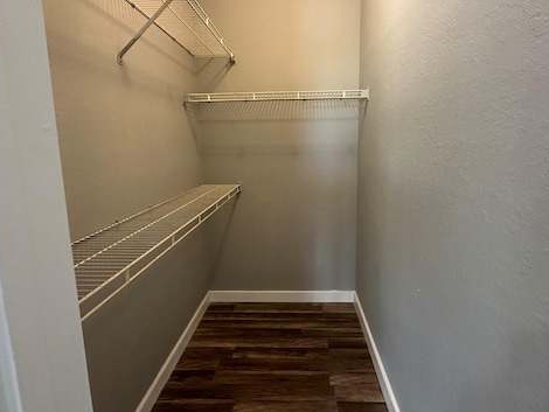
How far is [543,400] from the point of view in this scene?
0.53 m

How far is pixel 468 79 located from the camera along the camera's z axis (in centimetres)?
71

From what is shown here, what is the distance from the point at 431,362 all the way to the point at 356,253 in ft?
4.31

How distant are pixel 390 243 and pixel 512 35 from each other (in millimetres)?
985

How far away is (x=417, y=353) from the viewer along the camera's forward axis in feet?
3.73

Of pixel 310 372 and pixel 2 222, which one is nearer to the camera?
pixel 2 222

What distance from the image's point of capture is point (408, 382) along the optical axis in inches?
49.2

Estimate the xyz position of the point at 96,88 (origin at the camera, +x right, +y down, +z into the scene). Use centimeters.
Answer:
(-62, -42, 112)

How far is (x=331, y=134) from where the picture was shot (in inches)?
85.2

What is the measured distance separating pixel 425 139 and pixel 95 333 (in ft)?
4.18

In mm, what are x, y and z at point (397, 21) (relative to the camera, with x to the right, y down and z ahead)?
(497, -745, 1204)

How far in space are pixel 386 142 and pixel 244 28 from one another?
132 cm

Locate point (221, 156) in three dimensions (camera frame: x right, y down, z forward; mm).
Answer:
(-377, -362, 2290)

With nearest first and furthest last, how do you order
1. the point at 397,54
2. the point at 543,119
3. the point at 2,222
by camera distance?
the point at 2,222 → the point at 543,119 → the point at 397,54

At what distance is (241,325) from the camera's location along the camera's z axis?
7.36 feet

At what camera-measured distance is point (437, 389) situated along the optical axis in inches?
38.6

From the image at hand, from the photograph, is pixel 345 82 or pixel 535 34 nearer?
pixel 535 34

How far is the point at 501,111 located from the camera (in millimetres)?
600

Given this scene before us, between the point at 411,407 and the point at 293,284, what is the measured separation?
4.32ft

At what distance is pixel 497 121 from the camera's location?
62 centimetres

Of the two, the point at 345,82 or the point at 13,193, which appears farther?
the point at 345,82

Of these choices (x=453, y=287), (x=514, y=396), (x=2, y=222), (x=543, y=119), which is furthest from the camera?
(x=453, y=287)

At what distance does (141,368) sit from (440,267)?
1342 millimetres
